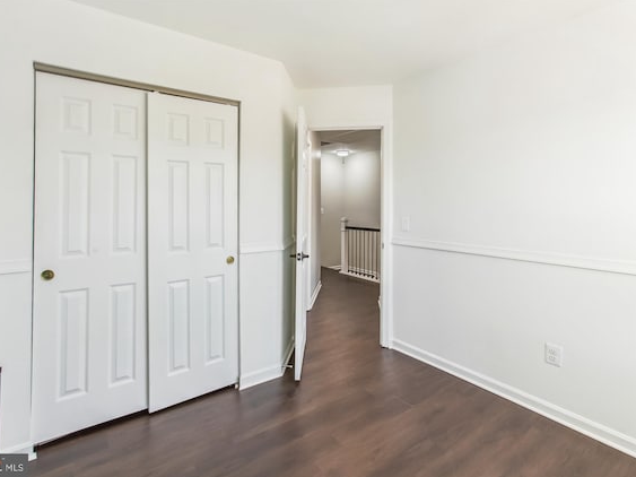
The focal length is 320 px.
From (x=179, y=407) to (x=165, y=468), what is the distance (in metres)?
0.52

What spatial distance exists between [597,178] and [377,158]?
4657mm

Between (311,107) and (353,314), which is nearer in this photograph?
(311,107)

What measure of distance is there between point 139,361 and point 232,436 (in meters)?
0.74

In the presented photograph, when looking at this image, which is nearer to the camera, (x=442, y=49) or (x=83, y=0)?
(x=83, y=0)

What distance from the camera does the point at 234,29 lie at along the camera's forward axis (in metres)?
1.96

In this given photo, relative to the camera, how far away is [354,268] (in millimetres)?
6303

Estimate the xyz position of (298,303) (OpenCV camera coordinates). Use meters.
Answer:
(-0.15, 0.50, 2.43)

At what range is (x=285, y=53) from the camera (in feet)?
7.49

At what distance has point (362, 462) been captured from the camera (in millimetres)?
1612

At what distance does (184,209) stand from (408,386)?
6.62ft

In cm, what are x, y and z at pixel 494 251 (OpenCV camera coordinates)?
(124, 9, 227)

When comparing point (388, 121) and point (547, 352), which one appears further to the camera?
point (388, 121)

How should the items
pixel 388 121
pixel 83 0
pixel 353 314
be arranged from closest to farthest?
1. pixel 83 0
2. pixel 388 121
3. pixel 353 314

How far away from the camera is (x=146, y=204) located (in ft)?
6.36

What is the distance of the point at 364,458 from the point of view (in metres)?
1.64

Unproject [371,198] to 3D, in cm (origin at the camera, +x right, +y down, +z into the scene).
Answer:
(106, -81, 642)

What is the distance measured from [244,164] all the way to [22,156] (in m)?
1.19

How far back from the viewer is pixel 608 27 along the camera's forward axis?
176 cm

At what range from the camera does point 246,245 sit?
7.51 feet

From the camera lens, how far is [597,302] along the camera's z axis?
6.04 ft

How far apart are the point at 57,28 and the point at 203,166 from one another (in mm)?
987

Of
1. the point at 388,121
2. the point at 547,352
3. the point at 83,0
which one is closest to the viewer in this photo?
the point at 83,0
